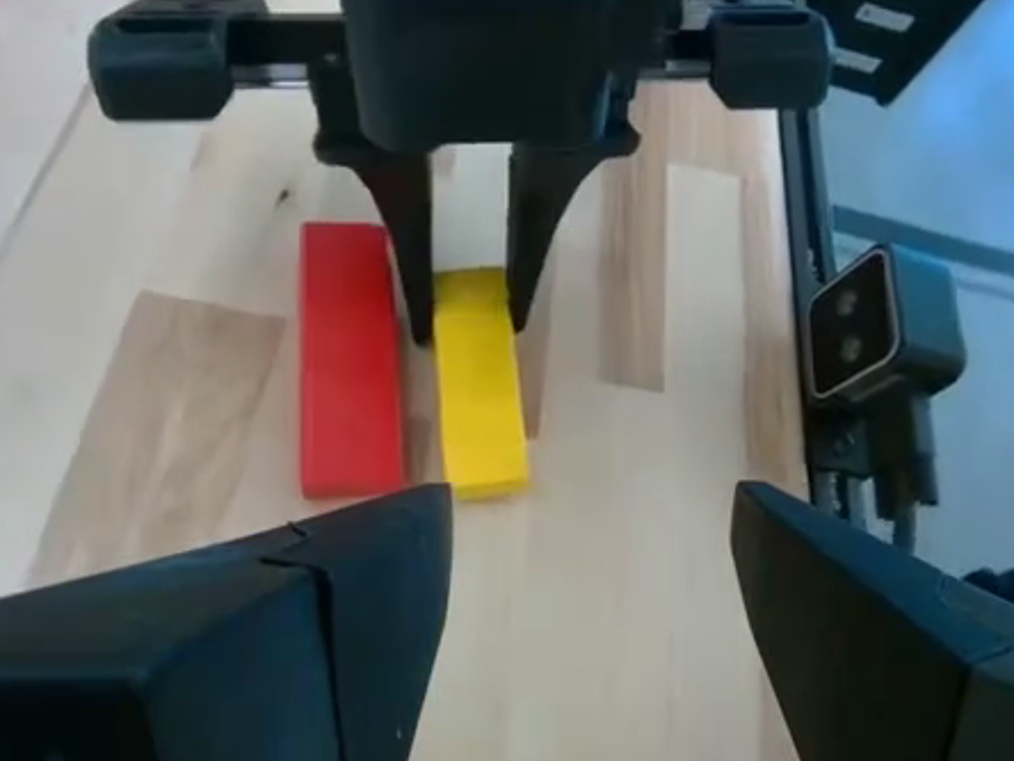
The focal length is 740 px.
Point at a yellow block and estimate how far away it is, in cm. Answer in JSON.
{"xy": [485, 446], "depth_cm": 22.9}
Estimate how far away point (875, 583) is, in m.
0.07
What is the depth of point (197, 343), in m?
0.23
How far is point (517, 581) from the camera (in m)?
0.22
